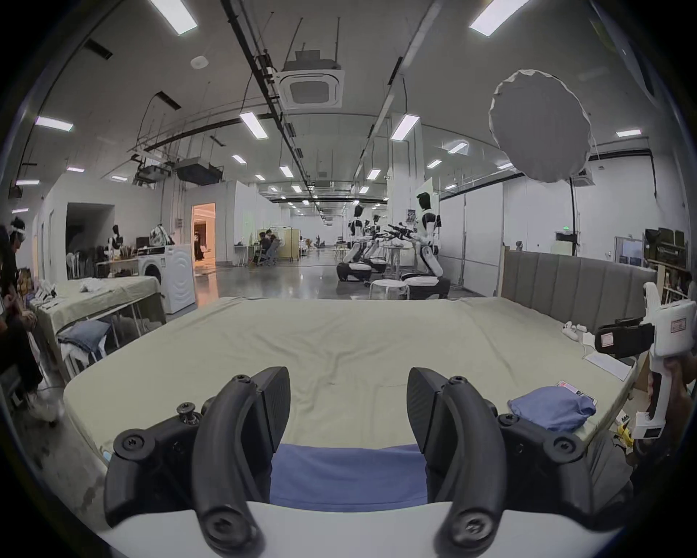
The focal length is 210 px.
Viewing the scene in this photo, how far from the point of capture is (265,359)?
0.55m

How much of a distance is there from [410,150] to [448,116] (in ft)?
6.24

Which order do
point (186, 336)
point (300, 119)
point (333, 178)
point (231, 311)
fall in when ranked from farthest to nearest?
point (333, 178) > point (300, 119) > point (231, 311) > point (186, 336)

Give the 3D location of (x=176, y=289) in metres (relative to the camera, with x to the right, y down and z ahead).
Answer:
(-2.153, 0.123, 1.987)

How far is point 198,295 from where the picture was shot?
2955 mm

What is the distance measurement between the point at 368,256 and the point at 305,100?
13.172 feet

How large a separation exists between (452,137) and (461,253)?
6012 mm

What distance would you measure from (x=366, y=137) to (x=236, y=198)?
525.4 centimetres

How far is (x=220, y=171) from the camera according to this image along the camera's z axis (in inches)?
230.37

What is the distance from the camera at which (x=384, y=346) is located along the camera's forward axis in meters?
0.65

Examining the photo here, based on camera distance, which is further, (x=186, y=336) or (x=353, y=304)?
(x=353, y=304)

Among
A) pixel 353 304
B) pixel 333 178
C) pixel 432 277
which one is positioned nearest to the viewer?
pixel 353 304

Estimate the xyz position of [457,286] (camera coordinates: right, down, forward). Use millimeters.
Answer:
(2044, 123, 3524)

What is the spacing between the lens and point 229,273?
5.44m

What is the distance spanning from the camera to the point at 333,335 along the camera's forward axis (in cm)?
73.7

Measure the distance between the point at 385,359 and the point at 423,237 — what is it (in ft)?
7.65

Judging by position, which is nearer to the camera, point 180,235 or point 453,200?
point 453,200

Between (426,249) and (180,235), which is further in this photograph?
(180,235)

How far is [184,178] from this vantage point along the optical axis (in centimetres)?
488.5

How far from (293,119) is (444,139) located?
567.5cm

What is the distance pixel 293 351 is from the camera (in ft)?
1.99

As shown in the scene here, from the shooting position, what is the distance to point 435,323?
84.6cm

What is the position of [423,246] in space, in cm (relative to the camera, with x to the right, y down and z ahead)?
(104.0, -46.8, 274.7)
